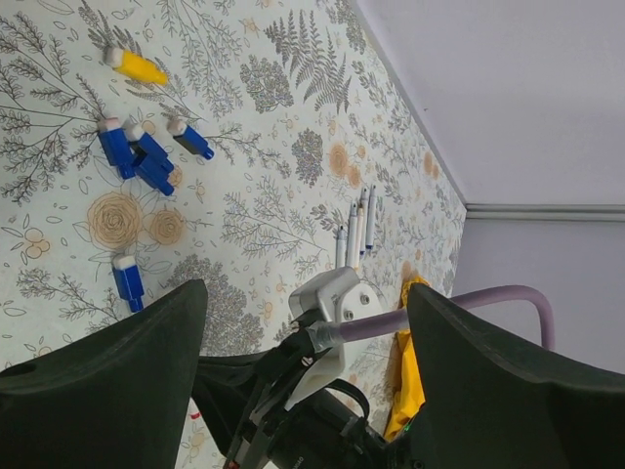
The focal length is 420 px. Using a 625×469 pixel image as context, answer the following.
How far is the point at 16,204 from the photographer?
24.0 cm

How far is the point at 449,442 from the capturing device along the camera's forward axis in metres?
0.10

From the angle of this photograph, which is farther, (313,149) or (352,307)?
(313,149)

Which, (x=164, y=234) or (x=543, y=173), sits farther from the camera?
(x=543, y=173)

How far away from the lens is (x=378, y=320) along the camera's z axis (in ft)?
0.68

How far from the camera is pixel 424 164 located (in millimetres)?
732

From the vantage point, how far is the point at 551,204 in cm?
89.3

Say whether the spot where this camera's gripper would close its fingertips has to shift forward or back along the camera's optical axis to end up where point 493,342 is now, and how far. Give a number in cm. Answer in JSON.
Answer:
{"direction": "back", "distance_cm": 5.9}

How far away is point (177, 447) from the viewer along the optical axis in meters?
0.12

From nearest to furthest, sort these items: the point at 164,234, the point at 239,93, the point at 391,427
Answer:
the point at 164,234 → the point at 239,93 → the point at 391,427

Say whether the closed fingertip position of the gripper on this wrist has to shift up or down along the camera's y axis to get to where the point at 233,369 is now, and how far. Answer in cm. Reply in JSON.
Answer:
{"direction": "down", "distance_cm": 7.3}

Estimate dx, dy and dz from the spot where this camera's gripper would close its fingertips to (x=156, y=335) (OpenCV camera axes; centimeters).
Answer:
(-3.7, 0.4, -4.8)

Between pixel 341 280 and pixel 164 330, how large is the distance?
13.4 cm

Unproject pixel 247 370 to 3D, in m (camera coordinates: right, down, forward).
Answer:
(-0.042, 0.088, 0.271)

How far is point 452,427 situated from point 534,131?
0.70m

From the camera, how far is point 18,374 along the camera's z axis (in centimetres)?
7.0

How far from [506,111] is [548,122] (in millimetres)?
67

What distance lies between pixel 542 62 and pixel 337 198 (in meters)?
0.33

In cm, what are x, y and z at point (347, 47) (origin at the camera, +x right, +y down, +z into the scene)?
(4.3, -23.0, 51.7)

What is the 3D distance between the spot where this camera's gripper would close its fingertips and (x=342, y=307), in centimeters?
7.4

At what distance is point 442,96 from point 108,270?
0.57 metres

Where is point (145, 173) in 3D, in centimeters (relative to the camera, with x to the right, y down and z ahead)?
(-11.7, -4.3, 29.4)

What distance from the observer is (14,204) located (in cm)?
23.9

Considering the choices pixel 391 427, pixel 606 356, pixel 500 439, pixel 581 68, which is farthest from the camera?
pixel 606 356

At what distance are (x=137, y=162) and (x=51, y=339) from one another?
0.415 ft

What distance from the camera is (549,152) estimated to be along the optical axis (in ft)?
2.39

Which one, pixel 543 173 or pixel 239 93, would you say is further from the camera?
pixel 543 173
